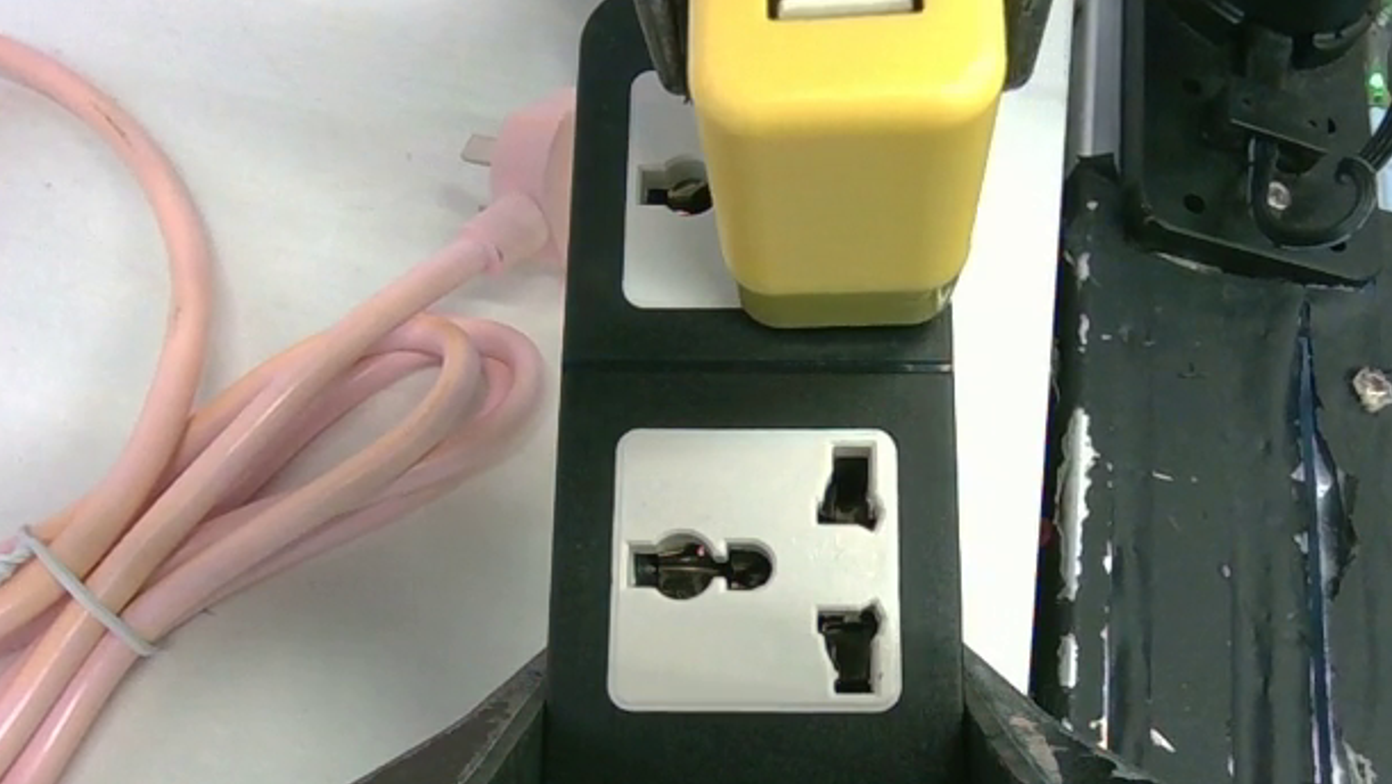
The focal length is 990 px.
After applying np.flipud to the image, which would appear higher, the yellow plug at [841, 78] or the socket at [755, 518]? The socket.
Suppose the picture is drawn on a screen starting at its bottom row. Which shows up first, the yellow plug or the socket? The socket.
